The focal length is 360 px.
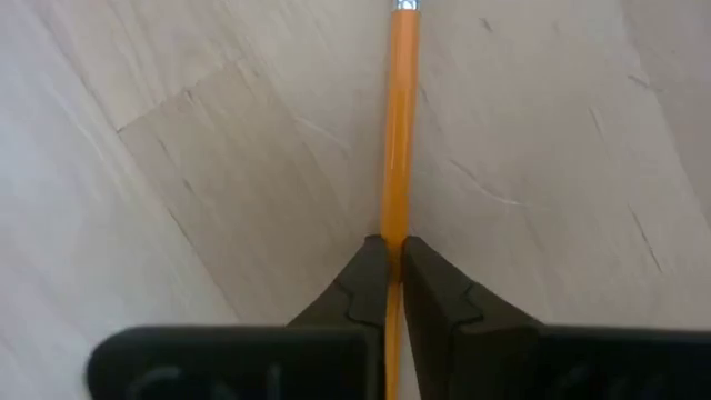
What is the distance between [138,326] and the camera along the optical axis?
10.5cm

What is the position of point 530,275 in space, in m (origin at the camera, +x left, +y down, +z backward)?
(-0.049, 0.021, -0.099)

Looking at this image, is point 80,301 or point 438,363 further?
point 80,301

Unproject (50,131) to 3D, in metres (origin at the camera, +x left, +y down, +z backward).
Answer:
(0.080, -0.018, -0.095)

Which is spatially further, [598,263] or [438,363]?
[598,263]

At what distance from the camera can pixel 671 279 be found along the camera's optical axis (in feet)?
0.324

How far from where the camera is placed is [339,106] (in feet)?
0.305

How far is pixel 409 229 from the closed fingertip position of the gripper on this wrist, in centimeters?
1.6

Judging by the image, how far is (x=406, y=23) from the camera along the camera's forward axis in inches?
3.45

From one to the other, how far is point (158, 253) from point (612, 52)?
5.15 inches

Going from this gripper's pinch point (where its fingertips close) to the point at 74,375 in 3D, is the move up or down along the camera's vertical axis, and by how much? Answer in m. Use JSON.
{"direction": "down", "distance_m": 0.034}

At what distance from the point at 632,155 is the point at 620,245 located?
0.96 inches

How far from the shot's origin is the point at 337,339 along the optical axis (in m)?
0.034

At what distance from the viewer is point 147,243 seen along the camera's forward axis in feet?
0.325

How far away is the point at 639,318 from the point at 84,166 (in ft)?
0.519

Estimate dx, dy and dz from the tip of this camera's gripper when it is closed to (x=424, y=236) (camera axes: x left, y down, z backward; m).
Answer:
(-0.009, -0.008, 0.012)

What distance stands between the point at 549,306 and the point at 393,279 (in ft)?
0.146

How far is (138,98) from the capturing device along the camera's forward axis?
93mm

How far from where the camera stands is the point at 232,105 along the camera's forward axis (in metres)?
0.093

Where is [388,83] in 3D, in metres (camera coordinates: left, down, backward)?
(-0.009, -0.029, -0.092)

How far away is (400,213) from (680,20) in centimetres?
8.4

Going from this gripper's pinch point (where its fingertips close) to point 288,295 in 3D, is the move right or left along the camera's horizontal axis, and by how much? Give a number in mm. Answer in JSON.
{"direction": "left", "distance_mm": 29}

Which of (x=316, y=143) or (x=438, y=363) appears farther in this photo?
(x=316, y=143)

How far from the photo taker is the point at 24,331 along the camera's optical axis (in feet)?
0.339

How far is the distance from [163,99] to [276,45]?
0.033 meters
